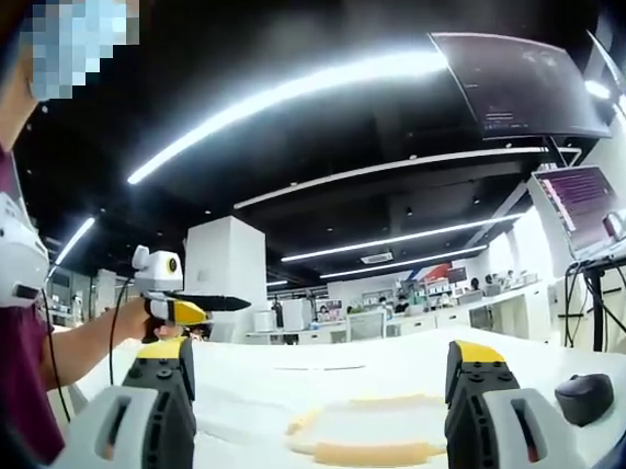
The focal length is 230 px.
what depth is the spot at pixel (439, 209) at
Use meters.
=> 3.980
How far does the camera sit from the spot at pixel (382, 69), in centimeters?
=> 142.3
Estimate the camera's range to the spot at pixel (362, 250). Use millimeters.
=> 4978
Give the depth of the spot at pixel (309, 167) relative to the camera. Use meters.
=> 2.908
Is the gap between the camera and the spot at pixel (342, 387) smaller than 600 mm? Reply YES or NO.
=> YES
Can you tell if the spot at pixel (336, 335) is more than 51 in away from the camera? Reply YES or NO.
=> YES
